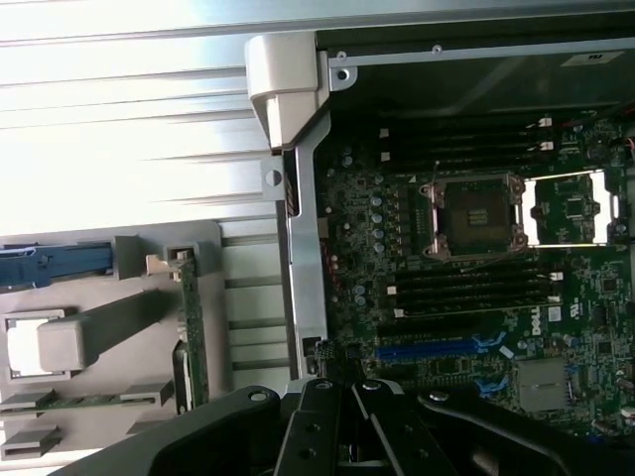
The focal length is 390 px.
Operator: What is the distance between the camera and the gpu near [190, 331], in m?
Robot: about 0.295 meters
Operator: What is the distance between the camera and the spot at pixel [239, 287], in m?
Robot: about 0.372 meters
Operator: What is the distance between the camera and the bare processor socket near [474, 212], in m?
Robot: about 0.351 meters
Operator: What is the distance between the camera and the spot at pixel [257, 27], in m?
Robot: about 0.361 meters
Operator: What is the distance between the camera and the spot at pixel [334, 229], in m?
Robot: about 0.350 meters
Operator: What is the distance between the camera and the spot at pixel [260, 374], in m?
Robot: about 0.374 meters
